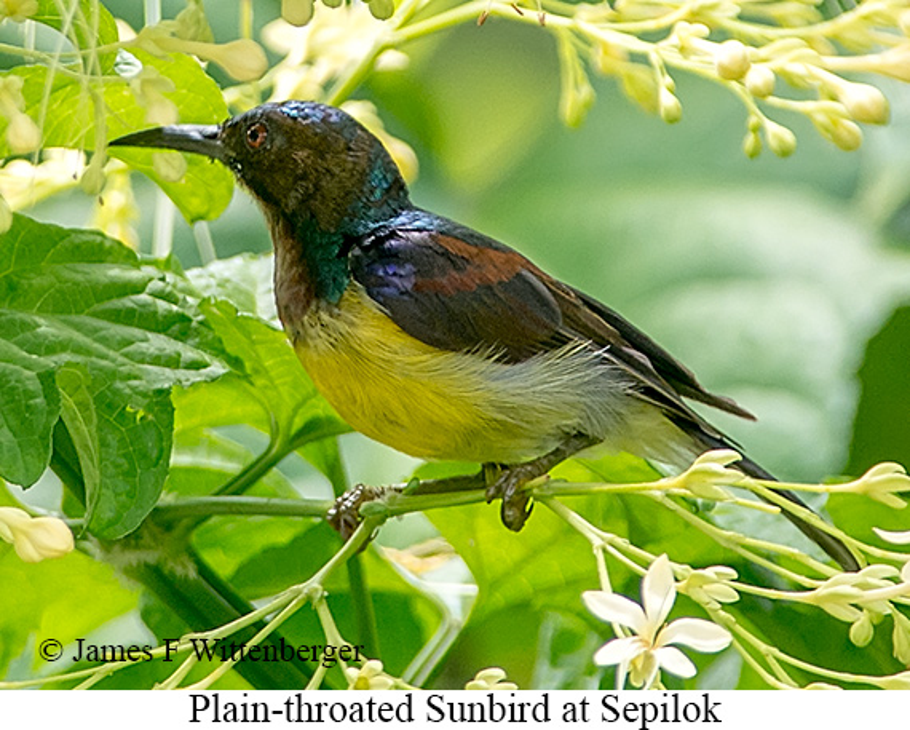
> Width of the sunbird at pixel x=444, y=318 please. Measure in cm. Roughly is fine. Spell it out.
Three centimetres.
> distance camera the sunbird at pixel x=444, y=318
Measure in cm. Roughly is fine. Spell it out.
Twenty-eight centimetres.
